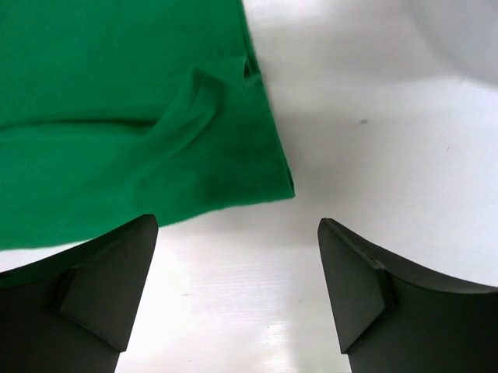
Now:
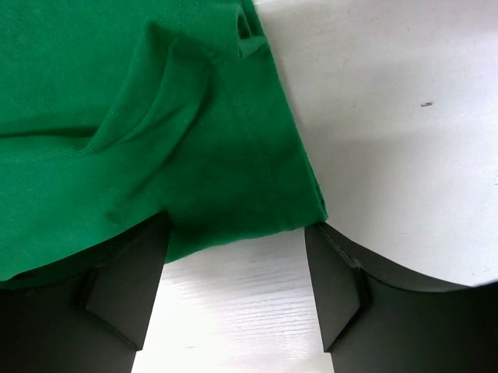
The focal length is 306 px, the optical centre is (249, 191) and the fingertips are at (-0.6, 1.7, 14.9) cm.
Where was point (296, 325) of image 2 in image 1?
[270, 280]
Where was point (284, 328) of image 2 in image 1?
[260, 282]
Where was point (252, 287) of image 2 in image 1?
[236, 245]
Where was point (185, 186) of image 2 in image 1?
[194, 163]
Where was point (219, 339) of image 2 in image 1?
[208, 288]
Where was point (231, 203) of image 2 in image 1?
[226, 178]
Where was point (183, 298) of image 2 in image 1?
[178, 251]
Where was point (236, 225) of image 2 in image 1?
[230, 197]
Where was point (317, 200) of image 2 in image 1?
[286, 178]
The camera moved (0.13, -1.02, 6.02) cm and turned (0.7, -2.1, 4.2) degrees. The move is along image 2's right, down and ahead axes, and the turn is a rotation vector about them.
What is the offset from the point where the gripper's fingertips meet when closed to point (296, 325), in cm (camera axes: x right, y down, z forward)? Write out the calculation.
Match in image 1: (270, 280)
Lens distortion: small
Corrected for the turn = (270, 280) rotated by (-0.7, 2.1, -4.2) degrees = (288, 282)
Shift in y = 282 - 325 = -43 px
Pixels from centre = 282 - 191 = 91 px
Depth = (focal length * move down - pixels from centre * move ahead) / shift = (306 * (-1.02) - 91 * 6.02) / (-43) = (-312.12 - 547.82) / (-43) = -859.94 / (-43) = 20.0 cm
Right of the camera = (x - centre x) * depth / focal length = (296 - 249) * 20.0 / 306 = 3.1 cm
Down from the camera = (y - centre y) * depth / focal length = (325 - 191) * 20.0 / 306 = 8.8 cm
From the fingertips = (right, down, depth) - fingertips = (3.1, 8.8, 20.0) - (-0.6, 1.7, 14.9) = (3.7, 7.1, 5.1) cm
Between the fingers? no
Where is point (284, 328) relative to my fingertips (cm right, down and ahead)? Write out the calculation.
Match in image 1: (260, 282)
Lens distortion: small
Corrected for the turn = (260, 282) rotated by (-0.7, 2.1, -4.2) degrees = (278, 285)
Shift in y = 285 - 328 = -43 px
Pixels from centre = 285 - 191 = 94 px
Depth = (focal length * move down - pixels from centre * move ahead) / shift = (306 * (-1.02) - 94 * 6.02) / (-43) = (-312.12 - 565.88) / (-43) = -878 / (-43) = 20.4 cm
Right of the camera = (x - centre x) * depth / focal length = (284 - 249) * 20.4 / 306 = 2.3 cm
Down from the camera = (y - centre y) * depth / focal length = (328 - 191) * 20.4 / 306 = 9.1 cm
From the fingertips = (right, down, depth) - fingertips = (2.3, 9.1, 20.4) - (-0.6, 1.7, 14.9) = (2.9, 7.4, 5.5) cm
Between the fingers? no
